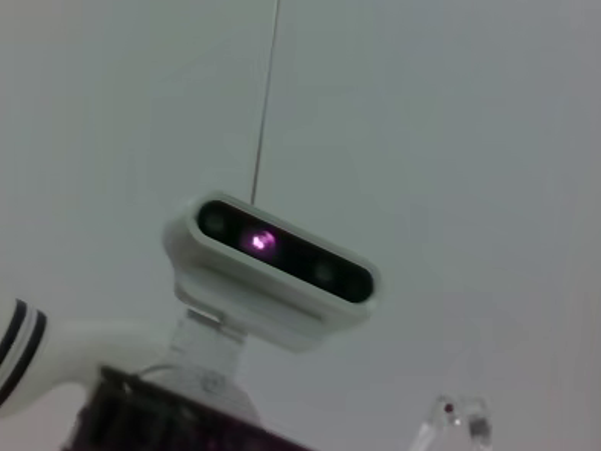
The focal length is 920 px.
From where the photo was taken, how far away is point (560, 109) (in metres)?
0.812

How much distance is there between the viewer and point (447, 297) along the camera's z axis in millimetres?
806

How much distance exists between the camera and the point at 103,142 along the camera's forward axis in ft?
2.515

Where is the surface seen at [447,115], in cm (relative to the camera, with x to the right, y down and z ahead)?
(12.7, -9.5, 80.2)

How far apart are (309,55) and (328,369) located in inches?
10.58

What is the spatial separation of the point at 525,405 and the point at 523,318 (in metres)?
0.074

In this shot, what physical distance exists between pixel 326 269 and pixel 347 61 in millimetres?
433

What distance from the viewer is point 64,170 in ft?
2.506

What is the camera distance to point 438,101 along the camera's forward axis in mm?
800

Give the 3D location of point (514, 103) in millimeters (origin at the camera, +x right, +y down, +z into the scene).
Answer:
(185, -106, 808)

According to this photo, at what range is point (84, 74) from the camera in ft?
2.494

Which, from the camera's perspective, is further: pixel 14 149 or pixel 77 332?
pixel 14 149

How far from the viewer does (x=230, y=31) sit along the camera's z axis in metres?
0.773

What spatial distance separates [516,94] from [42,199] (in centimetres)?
41.4

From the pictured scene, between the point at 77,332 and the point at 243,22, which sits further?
the point at 243,22

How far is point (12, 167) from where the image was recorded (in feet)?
2.488

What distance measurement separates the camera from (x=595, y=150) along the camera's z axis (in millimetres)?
814

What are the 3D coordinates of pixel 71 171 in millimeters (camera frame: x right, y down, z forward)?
(-192, -45, 765)

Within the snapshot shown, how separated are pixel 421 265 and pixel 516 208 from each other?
95mm

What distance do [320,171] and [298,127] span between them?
4.2 centimetres
